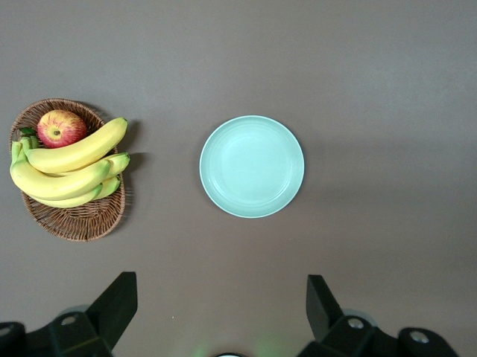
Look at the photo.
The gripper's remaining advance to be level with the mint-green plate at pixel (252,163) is 0.412 m.
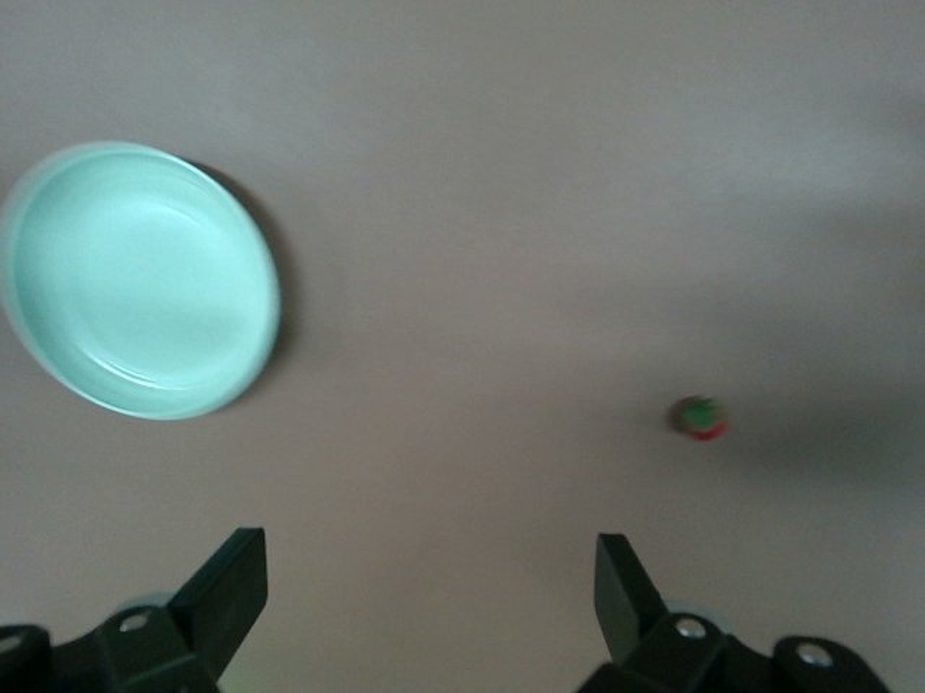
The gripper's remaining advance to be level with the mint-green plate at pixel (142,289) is 0.267 m.
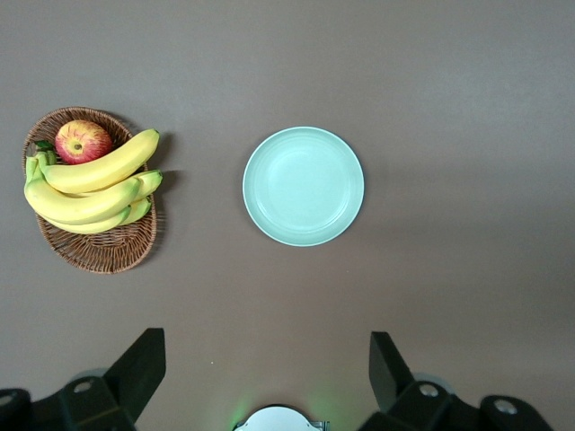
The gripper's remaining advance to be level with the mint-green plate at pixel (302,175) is 0.434 m.
